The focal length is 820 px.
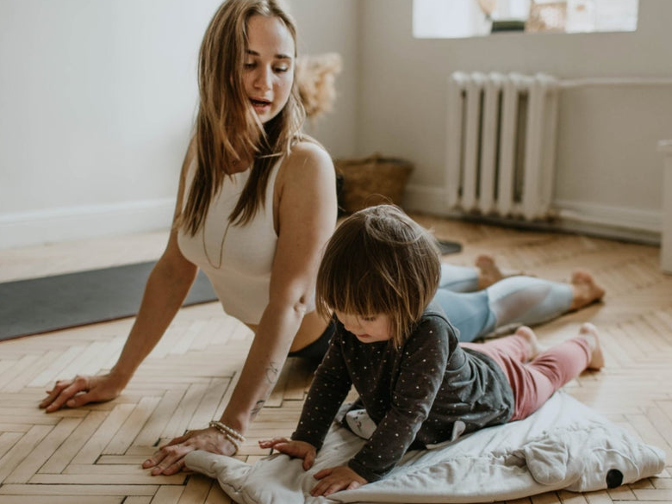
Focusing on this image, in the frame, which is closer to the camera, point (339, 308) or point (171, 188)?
point (339, 308)

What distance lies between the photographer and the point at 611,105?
3.72 metres

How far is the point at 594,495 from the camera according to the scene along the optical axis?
58.8 inches

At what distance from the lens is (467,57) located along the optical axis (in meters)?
4.21

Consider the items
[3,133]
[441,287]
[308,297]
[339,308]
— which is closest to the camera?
[339,308]

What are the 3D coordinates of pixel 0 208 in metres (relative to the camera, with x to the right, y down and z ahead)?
(-1.44, -0.19, 3.58)

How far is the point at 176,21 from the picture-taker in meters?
3.98

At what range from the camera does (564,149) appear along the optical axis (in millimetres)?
3950

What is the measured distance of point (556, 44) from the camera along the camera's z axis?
3.85m

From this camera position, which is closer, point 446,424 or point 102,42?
point 446,424

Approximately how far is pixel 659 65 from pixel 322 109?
1575 mm

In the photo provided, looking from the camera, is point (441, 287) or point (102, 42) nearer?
point (441, 287)

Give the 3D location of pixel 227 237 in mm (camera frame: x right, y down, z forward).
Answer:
(-225, -30, 1720)

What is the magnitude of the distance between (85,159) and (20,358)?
5.72 feet

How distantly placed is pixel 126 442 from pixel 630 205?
9.09ft

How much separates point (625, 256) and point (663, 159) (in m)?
0.48

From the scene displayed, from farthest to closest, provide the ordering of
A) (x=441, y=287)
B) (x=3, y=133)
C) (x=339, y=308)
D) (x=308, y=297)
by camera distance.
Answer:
(x=3, y=133) → (x=441, y=287) → (x=308, y=297) → (x=339, y=308)

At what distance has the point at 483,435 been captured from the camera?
5.36 ft

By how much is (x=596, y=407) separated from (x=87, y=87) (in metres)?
2.75

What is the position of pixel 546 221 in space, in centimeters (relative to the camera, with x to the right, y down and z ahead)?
(104, -15, 405)

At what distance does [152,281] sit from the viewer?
185 cm

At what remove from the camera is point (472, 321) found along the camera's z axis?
7.08ft

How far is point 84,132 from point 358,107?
65.6 inches
